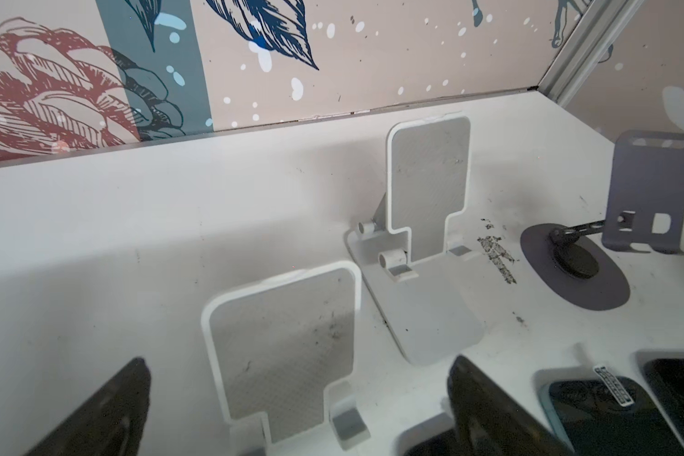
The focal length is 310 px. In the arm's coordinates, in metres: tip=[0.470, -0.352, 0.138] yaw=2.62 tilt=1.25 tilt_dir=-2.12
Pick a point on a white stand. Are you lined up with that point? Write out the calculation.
White stand: pixel (282, 354)
Where the gripper would land if lowered straight down: (281, 427)
Gap right in the image ≈ -0.002 m
Gap up in the image ≈ 0.017 m
Image right, in the arm's axes = (cos(yaw), sin(yaw)) = (cos(2.62), sin(2.62)) = (-0.867, 0.498)
Image up, in the arm's axes = (-sin(yaw), cos(yaw)) = (-0.498, -0.867)
Move = gap right * image right + gap up * image up = -0.002 * (-0.867, 0.498) + 0.017 * (-0.498, -0.867) = (-0.007, -0.016) m
Goal = tip + move = (0.470, -0.352) + (-0.007, -0.016) = (0.463, -0.368) m
Length of the move = sqrt((-0.007)^2 + (-0.016)^2) = 0.017 m
Lined up (within 0.02 m)? 0.017 < 0.02, so yes
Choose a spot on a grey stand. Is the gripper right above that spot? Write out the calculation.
Grey stand: pixel (648, 192)
Where the gripper would land if lowered straight down: (281, 427)
Gap right in the image ≈ 0.263 m
Gap up in the image ≈ 0.127 m
Image right, in the arm's axes = (cos(yaw), sin(yaw)) = (cos(2.62), sin(2.62)) = (-0.867, 0.498)
Image up, in the arm's axes = (-sin(yaw), cos(yaw)) = (-0.498, -0.867)
Move = gap right * image right + gap up * image up = 0.263 * (-0.867, 0.498) + 0.127 * (-0.498, -0.867) = (-0.291, 0.021) m
Goal = tip + move = (0.470, -0.352) + (-0.291, 0.021) = (0.179, -0.331) m
Length of the move = sqrt((-0.291)^2 + 0.021^2) = 0.292 m
Lined up (within 0.02 m)? 0.292 >= 0.02, so no
